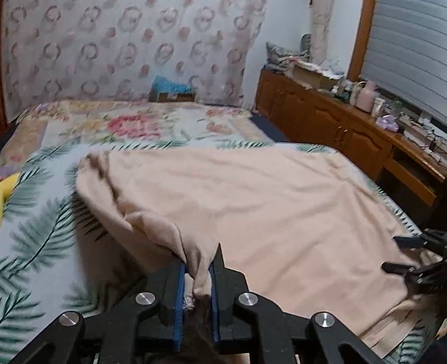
Camera-to-peach-coloured garment at column 264, row 210 range? Use a full sentence. Measured from the camera, the peach-coloured garment at column 264, row 210 is 0.31 meters away.
At what distance from the camera does the patterned curtain at column 131, row 35 appear? Use a full sentence. Along the camera's viewing axis, the patterned curtain at column 131, row 35 is 1.59 meters out.
Which is the far one, the wooden sideboard at column 345, row 129 or the leaf-print bedspread at column 42, row 242? Use a full sentence. Between the wooden sideboard at column 345, row 129 and the leaf-print bedspread at column 42, row 242, the more distant from the lens is the wooden sideboard.
Pixel column 245, row 41 or pixel column 49, row 359, farther from camera? Use a full sentence. As for pixel column 245, row 41 and pixel column 49, row 359, the farther away is pixel column 245, row 41.
depth from camera for pixel column 41, row 9
Use a full sentence. Pixel column 41, row 9 appears at a camera distance of 1.12 meters.
How far does the patterned curtain at column 131, row 35 sit from the leaf-print bedspread at column 42, row 242? Use a full sentence. Between the leaf-print bedspread at column 42, row 242 and the patterned curtain at column 131, row 35, the distance is 1.90 meters.
